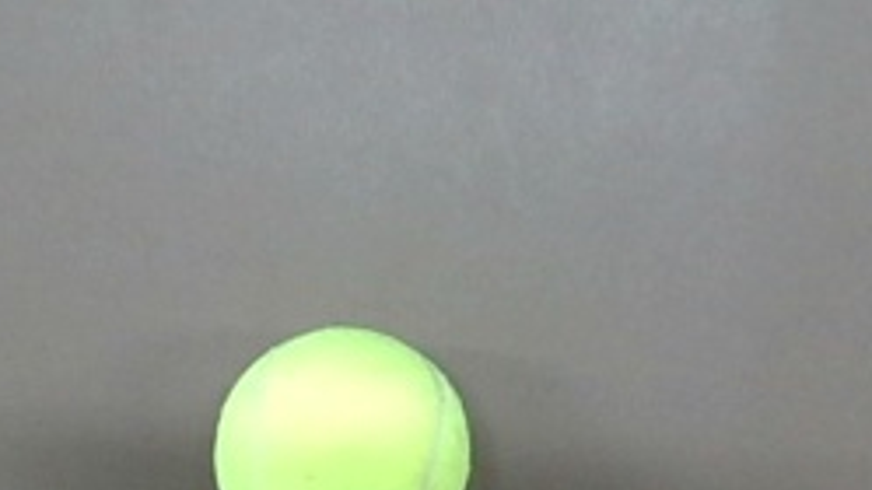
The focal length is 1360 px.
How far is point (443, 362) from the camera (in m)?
0.386
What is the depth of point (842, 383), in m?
0.385
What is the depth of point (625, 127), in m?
0.381
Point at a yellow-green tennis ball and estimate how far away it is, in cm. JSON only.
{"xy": [341, 453], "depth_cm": 33.8}
